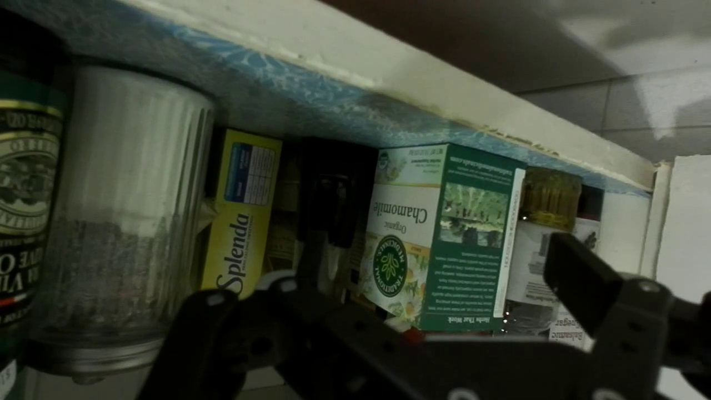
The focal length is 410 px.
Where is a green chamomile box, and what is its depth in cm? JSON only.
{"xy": [442, 214], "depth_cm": 24.4}
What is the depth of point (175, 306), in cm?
21.3
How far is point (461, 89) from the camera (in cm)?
18.3
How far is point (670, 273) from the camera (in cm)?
27.9
